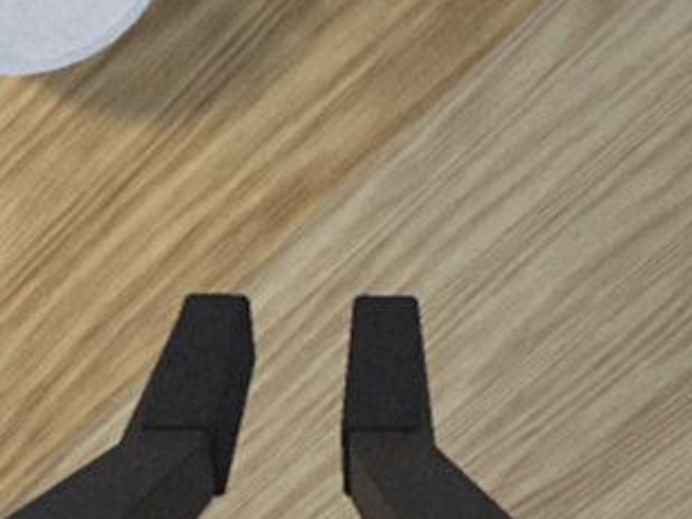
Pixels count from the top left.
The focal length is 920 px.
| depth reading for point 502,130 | 29.0 cm |
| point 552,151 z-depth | 29.3 cm |
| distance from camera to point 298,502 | 35.9 cm |
